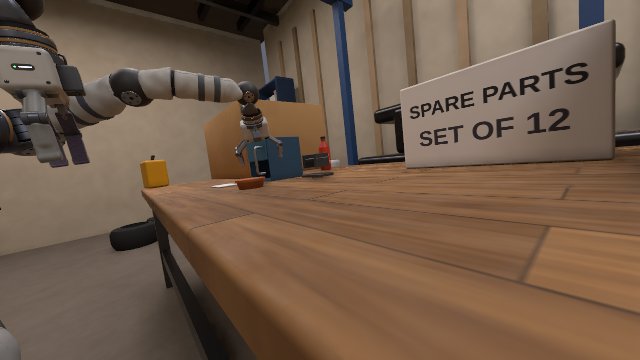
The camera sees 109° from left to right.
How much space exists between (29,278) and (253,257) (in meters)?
3.84

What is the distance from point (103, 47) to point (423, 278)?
618.4 centimetres

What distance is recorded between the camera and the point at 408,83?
9.822 ft

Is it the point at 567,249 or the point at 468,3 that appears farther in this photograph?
the point at 468,3

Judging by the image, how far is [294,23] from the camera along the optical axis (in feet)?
15.32

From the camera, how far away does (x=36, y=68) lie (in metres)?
0.29

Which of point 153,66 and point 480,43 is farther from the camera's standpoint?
point 153,66

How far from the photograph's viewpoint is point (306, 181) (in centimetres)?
84.3

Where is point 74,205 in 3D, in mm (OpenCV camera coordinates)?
(-4207, 437, 3927)

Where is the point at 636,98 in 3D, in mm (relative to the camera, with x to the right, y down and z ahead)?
(2385, -614, 1727)

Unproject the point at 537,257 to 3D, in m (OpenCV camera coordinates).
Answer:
(0.135, 0.048, 0.142)

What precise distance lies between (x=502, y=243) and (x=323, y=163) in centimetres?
77.3

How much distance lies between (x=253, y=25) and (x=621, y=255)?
6.67 m

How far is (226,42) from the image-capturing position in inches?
218.09

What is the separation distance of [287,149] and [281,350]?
101.6 centimetres

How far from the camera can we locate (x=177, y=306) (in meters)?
1.58

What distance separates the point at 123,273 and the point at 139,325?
45.85 inches

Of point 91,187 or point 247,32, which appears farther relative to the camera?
point 247,32

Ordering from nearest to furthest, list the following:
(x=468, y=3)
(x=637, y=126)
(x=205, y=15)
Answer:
(x=637, y=126) → (x=468, y=3) → (x=205, y=15)

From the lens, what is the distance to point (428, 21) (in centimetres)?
275.0

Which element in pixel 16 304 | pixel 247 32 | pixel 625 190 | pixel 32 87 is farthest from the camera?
pixel 247 32

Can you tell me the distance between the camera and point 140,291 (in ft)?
6.08

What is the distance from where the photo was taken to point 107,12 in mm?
4197
